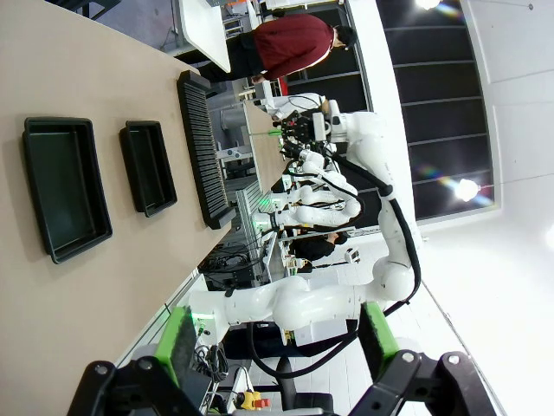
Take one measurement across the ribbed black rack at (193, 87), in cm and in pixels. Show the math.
True size ≈ 49.0 cm
Edge pixels: (190, 72), (220, 227)
Size in pixels = √((220 − 190)² + (227 − 72)²) = 158 px
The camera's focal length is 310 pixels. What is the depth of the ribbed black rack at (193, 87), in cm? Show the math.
Depth = focal length × true size ÷ size in pixels = 310 × 49.0 ÷ 158 = 96.1 cm
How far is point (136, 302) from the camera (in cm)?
56.7
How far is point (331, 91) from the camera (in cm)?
487.6
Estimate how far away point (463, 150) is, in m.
4.695
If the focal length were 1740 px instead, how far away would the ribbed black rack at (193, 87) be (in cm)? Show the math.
Depth = focal length × true size ÷ size in pixels = 1740 × 49.0 ÷ 158 = 539.6 cm
